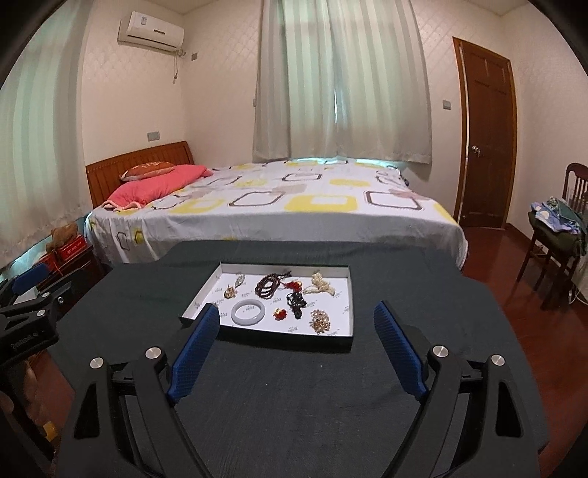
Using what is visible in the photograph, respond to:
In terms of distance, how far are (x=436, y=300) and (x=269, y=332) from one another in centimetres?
35.6

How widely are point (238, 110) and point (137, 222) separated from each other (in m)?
1.60

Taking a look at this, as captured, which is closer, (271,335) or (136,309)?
(271,335)

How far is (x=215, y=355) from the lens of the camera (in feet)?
1.12

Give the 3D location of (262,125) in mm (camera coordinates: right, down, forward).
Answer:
(-325, -1125, 1870)

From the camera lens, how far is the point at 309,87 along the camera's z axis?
161.4 centimetres

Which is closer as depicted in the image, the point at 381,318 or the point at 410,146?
the point at 381,318

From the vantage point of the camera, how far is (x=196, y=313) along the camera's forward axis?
0.43 metres

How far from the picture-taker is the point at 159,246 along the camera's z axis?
0.89 m

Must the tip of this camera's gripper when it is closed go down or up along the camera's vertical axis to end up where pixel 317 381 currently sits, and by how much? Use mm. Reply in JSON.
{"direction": "down", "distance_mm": 165}

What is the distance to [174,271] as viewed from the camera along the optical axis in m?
0.59

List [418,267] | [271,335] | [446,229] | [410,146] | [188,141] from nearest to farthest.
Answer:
[271,335], [418,267], [446,229], [410,146], [188,141]

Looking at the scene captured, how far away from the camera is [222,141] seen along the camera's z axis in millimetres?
2072

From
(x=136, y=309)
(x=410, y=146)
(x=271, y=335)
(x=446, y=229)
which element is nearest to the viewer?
(x=271, y=335)

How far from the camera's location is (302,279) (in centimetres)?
52.3

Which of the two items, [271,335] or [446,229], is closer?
[271,335]

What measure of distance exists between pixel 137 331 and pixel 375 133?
6.643ft

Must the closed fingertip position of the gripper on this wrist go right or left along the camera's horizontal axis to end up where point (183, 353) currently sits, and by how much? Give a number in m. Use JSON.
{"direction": "left", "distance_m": 0.045}

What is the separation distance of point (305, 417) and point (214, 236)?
2.333 ft

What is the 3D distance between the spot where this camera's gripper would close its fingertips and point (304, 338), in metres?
0.24

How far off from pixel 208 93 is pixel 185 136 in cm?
56.1

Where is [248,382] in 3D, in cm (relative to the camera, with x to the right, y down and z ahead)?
(-7.5, 20.9, 29.5)

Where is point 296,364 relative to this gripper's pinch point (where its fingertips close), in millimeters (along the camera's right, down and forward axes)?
(-2, 151, 194)

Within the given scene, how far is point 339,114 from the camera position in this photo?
1.71 meters

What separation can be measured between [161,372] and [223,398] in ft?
0.91

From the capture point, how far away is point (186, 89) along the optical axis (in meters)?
1.82

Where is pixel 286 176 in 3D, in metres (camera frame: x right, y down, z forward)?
(-0.068, -0.441, 1.381)
